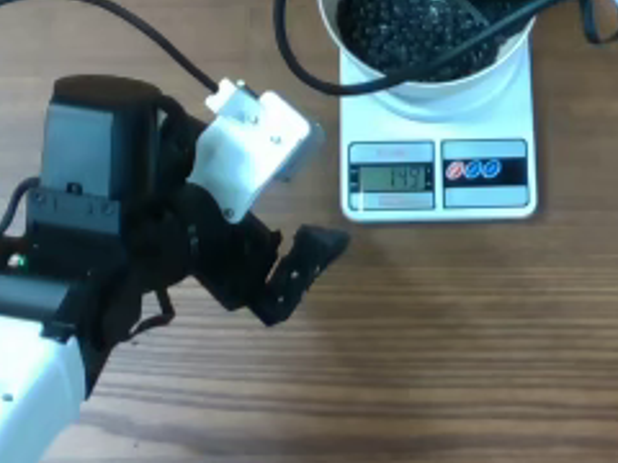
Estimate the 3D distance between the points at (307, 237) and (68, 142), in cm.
17.0
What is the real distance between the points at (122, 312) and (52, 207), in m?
0.071
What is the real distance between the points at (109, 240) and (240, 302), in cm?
12.7
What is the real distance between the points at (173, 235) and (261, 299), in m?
0.089
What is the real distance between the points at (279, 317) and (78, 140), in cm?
19.1
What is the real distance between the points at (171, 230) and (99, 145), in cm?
8.9
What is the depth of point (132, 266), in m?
0.611
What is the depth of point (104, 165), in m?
0.607
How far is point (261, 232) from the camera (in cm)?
70.5
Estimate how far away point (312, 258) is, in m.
0.721
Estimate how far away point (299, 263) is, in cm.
72.8
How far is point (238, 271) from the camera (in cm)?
72.2
